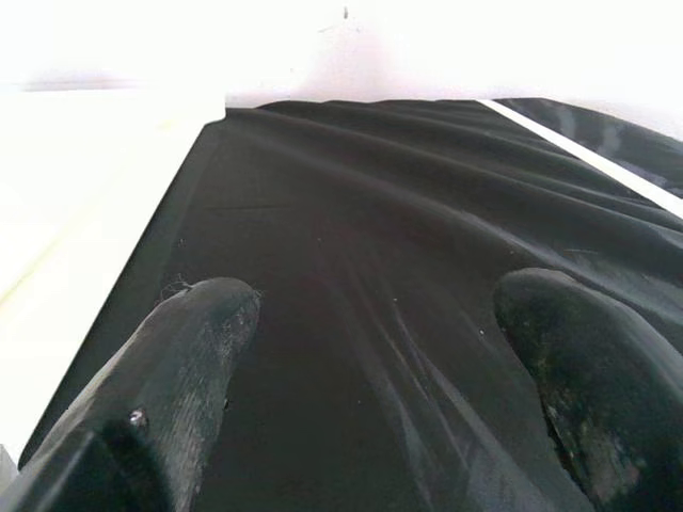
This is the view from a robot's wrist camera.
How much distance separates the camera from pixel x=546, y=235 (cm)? Approximately 29.5 centimeters.
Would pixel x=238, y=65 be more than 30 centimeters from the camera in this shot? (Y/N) Y
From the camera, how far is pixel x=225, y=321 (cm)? Looks like 8.1 centimeters.
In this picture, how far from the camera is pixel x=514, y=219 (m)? Pixel x=514, y=219 sits about 0.316 meters away.
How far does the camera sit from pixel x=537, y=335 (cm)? I'd estimate 8.3 centimeters.
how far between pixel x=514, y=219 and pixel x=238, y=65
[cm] Approximately 38.8 centimeters.
